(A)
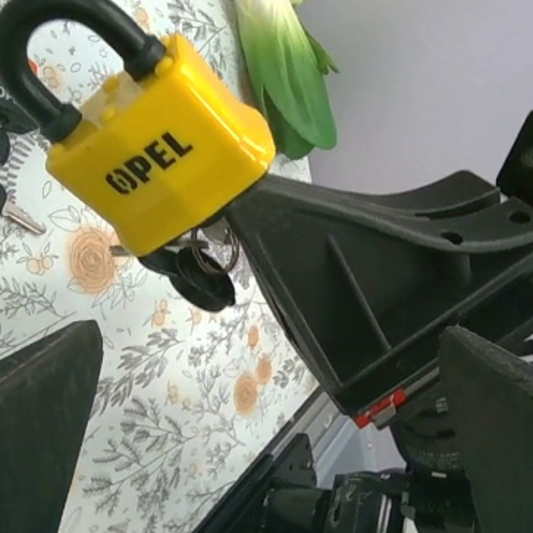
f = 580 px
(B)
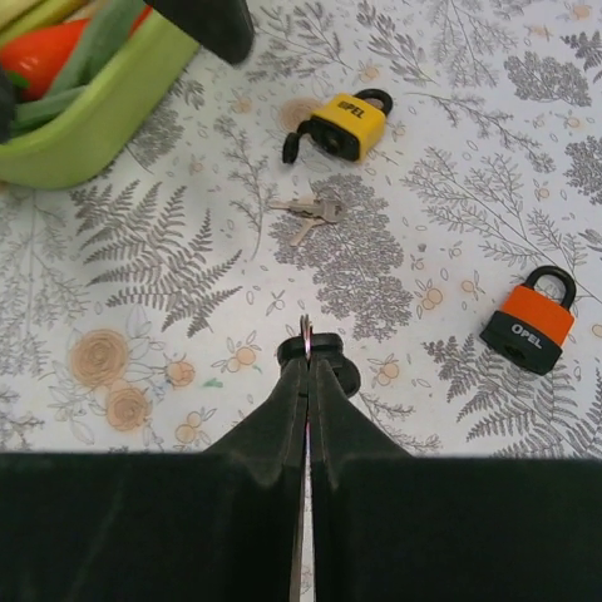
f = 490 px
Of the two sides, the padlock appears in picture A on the left.
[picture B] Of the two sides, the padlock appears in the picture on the right.
